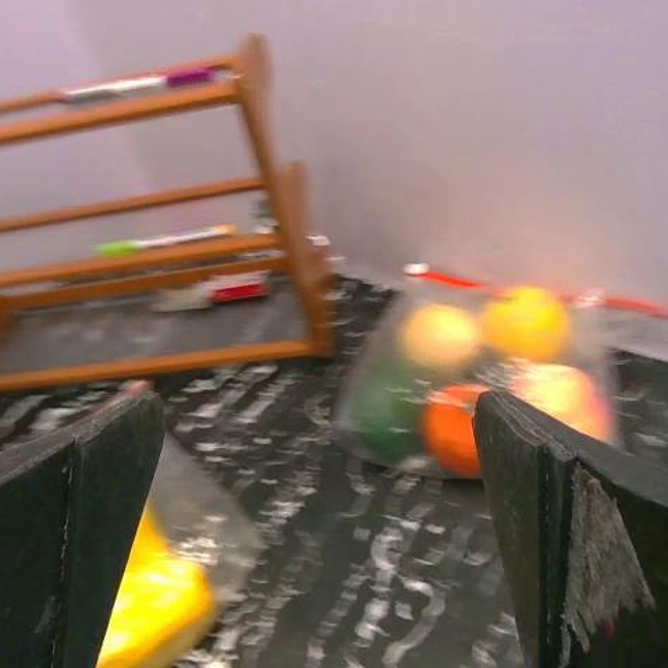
the food @ column 525, row 323 depth estimate ... 48.6 centimeters
L/R of the food @ column 525, row 323 w.r.t. gripper ... right
